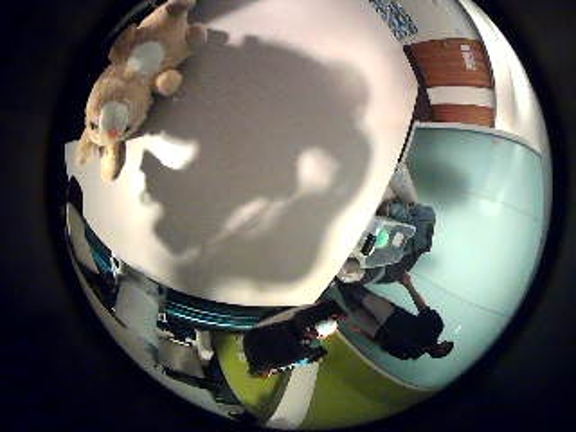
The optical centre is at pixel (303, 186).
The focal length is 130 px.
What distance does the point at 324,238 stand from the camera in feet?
0.73

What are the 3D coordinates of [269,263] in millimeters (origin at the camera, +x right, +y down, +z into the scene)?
(-54, 119, 177)

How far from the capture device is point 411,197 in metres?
0.95

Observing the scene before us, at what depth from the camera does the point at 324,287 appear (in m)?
0.27

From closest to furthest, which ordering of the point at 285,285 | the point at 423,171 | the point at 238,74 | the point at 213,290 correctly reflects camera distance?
the point at 238,74
the point at 213,290
the point at 285,285
the point at 423,171

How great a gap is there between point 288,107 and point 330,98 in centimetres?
6.8

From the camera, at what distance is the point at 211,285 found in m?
0.14

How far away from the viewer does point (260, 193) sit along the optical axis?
0.15 meters

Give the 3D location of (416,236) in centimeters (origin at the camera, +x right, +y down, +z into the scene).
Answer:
(88.9, 43.1, 84.1)

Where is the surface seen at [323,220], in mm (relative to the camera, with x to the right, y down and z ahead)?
(28, 60, 212)

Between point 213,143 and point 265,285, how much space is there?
21.8 centimetres

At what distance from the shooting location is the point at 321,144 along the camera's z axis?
18.1 centimetres

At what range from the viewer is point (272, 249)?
175 mm

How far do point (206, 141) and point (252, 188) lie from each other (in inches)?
2.79

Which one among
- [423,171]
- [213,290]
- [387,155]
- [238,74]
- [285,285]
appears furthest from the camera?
[423,171]

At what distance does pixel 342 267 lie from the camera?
714 millimetres

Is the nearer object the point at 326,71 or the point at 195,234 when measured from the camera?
the point at 195,234

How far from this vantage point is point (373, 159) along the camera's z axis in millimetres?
250

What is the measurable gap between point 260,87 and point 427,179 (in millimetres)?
2280

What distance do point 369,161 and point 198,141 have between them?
26.7 centimetres

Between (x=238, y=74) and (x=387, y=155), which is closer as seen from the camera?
(x=238, y=74)

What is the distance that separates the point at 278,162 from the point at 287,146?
22mm

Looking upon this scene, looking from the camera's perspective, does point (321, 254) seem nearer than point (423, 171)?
Yes
